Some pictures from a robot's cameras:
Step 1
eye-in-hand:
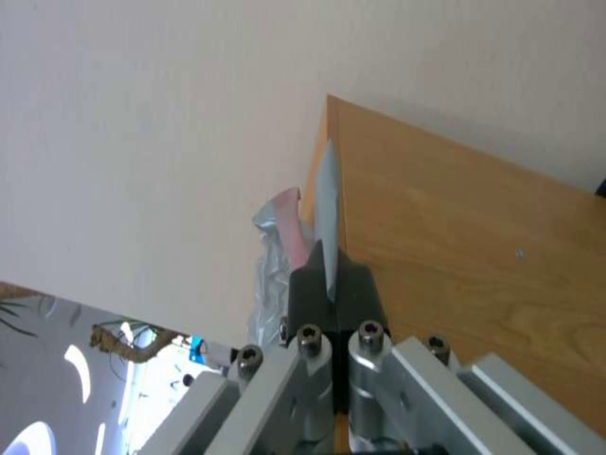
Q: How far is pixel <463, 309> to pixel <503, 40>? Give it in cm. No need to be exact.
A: Pixel <463, 309> and pixel <503, 40> are 33 centimeters apart.
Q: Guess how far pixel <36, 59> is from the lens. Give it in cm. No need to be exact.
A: Looking through the camera, pixel <36, 59> is about 40 centimeters away.
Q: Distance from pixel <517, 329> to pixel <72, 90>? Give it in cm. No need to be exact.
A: The straight-line distance between pixel <72, 90> and pixel <517, 329> is 53 centimeters.
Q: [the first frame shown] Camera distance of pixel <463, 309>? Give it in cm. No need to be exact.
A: Pixel <463, 309> sits 18 centimeters from the camera.
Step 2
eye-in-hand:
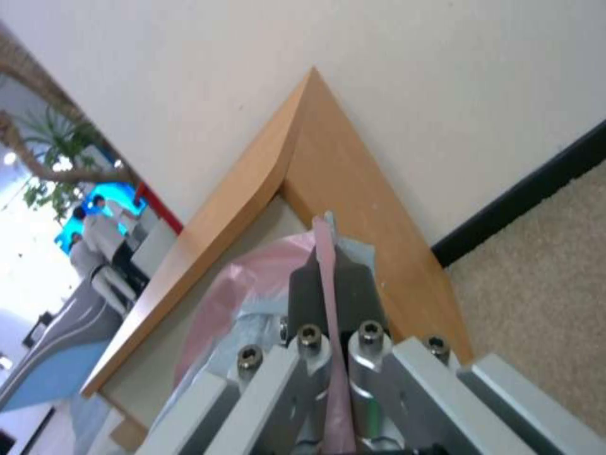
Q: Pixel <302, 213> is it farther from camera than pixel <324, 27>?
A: No.
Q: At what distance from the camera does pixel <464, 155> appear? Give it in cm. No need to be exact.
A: From the lens, pixel <464, 155> is about 64 centimeters away.
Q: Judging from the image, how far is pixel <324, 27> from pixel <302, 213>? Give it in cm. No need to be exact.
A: The vector from pixel <324, 27> to pixel <302, 213> has a length of 38 centimeters.
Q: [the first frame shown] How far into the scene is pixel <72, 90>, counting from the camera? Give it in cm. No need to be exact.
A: The camera sees pixel <72, 90> at a depth of 41 centimeters.
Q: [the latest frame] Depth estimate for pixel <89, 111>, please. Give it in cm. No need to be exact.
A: The scene depth at pixel <89, 111> is 66 centimeters.
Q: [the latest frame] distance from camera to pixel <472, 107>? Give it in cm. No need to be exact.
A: Relative to the camera, pixel <472, 107> sits at a depth of 60 centimeters.
